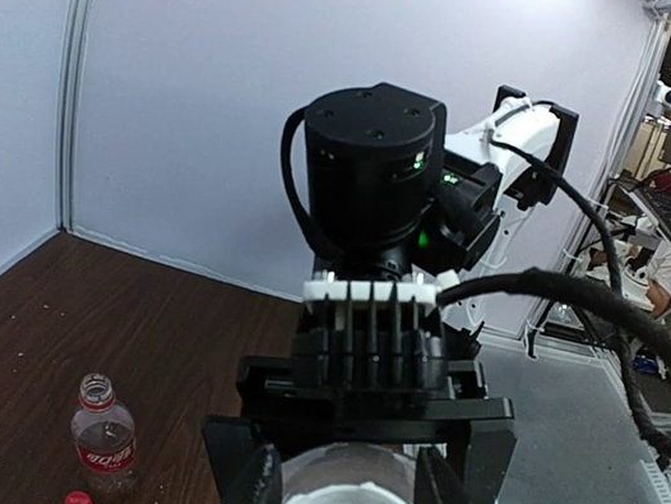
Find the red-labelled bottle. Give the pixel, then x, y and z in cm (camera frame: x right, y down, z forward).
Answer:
(103, 443), at (-20.4, 16.9, 31.5)

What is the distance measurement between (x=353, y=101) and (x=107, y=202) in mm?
769

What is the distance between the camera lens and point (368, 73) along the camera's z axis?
653 millimetres

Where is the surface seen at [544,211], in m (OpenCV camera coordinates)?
(0.385, -0.075, 0.727)

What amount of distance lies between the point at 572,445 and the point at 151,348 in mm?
677

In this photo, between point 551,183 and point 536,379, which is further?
point 536,379

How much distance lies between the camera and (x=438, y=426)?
5.81 inches

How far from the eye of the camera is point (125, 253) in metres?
0.766

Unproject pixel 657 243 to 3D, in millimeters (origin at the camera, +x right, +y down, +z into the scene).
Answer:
(685, -16, 736)

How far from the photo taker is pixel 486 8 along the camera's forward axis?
588mm

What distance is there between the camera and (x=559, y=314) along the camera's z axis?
1001 millimetres

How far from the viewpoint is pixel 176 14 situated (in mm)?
629

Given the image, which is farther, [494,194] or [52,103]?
[52,103]

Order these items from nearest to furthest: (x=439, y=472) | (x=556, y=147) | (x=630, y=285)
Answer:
1. (x=439, y=472)
2. (x=556, y=147)
3. (x=630, y=285)

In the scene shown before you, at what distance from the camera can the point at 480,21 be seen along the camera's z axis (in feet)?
1.961

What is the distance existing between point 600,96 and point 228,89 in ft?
2.135

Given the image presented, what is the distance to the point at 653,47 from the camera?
55.6 centimetres
